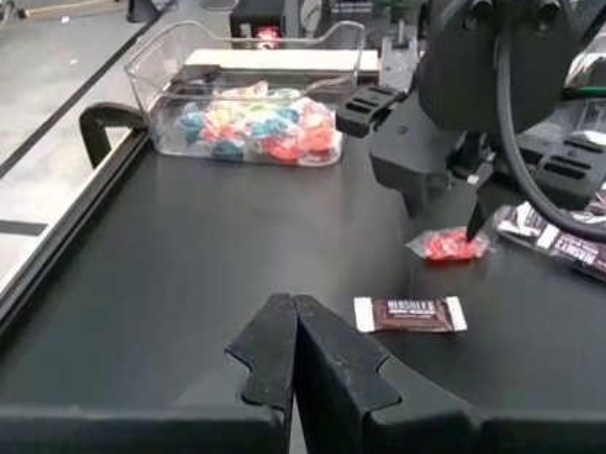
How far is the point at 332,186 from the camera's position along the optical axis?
0.51 meters

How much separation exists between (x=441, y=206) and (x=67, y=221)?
1.228 ft

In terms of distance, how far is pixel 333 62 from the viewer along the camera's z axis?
0.72 metres

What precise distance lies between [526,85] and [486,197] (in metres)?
0.12

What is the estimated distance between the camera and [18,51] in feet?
10.48

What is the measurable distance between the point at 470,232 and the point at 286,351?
32.5 cm

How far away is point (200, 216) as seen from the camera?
0.48 m

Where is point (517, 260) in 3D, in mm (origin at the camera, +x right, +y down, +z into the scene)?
(182, 29, 426)

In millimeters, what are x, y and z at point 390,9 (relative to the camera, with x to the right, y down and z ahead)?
(505, -1281, 2874)

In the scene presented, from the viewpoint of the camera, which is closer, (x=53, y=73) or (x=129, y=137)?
(x=129, y=137)

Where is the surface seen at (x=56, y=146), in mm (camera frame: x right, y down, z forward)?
(-1213, -396, 2204)

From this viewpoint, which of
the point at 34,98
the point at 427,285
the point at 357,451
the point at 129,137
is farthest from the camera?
the point at 34,98

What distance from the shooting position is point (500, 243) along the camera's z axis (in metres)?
0.44

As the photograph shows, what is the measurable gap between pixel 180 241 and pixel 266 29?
1.92 metres

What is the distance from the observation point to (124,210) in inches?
19.30

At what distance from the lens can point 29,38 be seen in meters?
3.39

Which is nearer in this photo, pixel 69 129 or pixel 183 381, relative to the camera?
pixel 183 381

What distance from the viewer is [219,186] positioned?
517 mm

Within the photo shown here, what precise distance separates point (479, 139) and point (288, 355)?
23.7 centimetres

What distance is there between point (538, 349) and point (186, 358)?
25.8cm

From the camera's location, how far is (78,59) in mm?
3055

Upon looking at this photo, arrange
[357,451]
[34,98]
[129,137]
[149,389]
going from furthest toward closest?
[34,98]
[129,137]
[149,389]
[357,451]

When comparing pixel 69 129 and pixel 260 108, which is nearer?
pixel 260 108
